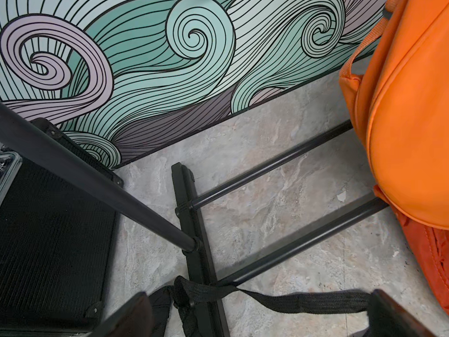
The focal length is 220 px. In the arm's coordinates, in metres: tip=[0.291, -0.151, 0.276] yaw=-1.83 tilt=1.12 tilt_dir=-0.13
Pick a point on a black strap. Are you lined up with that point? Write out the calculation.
Black strap: pixel (306, 300)
Where the gripper would land if it went straight down: (307, 331)
Offset right in the image ~ 0.002 m
Offset up in the image ~ 0.034 m
Image right, in the arm's axes = (cos(yaw), sin(yaw)) = (cos(-1.83), sin(-1.83)) = (-0.256, -0.967)
Image up, in the arm's axes = (-sin(yaw), cos(yaw)) = (0.967, -0.256)
Move = offset right * image right + offset up * image up = 0.002 * (-0.256, -0.967) + 0.034 * (0.967, -0.256) = (0.032, -0.011) m
Target = tip + move = (0.291, -0.151) + (0.032, -0.011) = (0.323, -0.162) m
Distance to move = sqrt(0.032**2 + (-0.011)**2) = 0.034 m
Lined up (within 0.02 m)? 0.034 >= 0.02, so no
